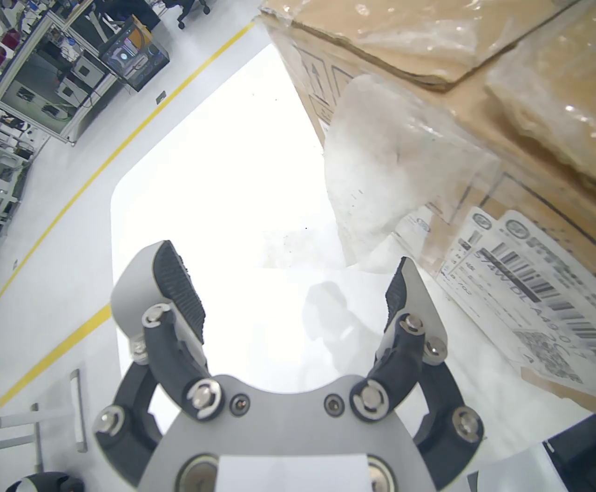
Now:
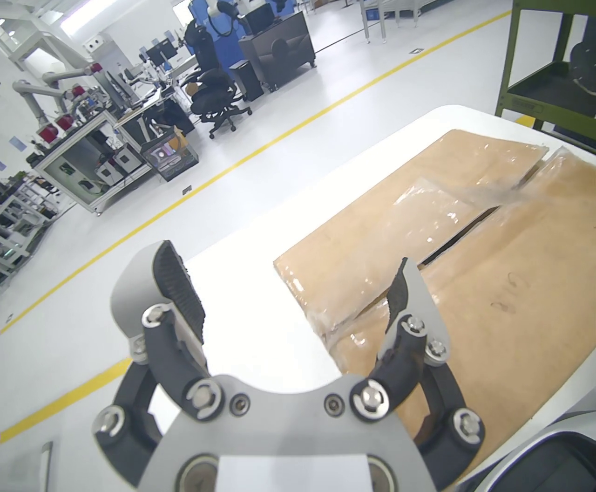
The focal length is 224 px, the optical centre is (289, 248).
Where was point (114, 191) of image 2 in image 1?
[83, 113]
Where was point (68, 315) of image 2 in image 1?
[68, 252]
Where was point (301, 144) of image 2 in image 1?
hidden
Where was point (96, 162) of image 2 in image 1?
[55, 81]
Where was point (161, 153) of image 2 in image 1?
[123, 55]
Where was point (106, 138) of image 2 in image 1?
[60, 49]
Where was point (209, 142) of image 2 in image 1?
[179, 33]
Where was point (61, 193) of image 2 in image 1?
[32, 129]
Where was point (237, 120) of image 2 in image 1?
[210, 1]
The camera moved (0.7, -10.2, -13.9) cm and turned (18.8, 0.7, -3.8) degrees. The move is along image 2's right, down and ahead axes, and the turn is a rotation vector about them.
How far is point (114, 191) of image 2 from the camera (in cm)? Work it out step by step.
In image 1: (83, 113)
Lens distortion: too large to triangulate
Depth: about 278.6 cm
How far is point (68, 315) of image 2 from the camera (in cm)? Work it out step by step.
In image 1: (68, 252)
Lens distortion: too large to triangulate
Depth: about 180.2 cm
